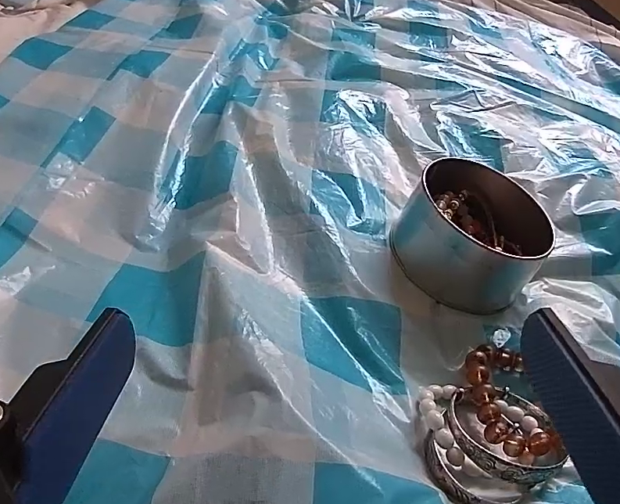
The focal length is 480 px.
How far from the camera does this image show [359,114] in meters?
0.39

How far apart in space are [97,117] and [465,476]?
1.059ft

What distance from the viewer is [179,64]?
0.39 m

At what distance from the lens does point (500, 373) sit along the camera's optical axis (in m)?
0.25

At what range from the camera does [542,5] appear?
0.80 metres

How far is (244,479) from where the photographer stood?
0.531 feet

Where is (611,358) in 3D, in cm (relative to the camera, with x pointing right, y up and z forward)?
(19.1, -7.6, 26.3)

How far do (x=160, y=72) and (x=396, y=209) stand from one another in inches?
8.88

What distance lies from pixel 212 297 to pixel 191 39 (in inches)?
12.77

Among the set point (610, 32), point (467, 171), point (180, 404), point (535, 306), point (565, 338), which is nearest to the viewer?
point (565, 338)

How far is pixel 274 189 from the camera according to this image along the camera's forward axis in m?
0.31

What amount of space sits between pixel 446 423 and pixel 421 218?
123 millimetres

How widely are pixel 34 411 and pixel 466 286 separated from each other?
24.4 cm

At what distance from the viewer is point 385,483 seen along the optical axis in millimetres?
169

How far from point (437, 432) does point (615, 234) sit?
24.9 centimetres

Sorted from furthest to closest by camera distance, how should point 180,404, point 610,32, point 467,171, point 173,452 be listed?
point 610,32, point 467,171, point 180,404, point 173,452

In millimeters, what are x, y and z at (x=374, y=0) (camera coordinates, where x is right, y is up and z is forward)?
(105, 403, 698)

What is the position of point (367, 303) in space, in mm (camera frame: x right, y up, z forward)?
(31, -28, 263)

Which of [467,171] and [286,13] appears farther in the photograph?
[286,13]

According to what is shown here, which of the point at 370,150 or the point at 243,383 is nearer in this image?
the point at 243,383

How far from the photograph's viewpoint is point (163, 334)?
0.22 m

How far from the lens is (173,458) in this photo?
171 mm

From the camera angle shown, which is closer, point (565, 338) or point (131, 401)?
point (565, 338)
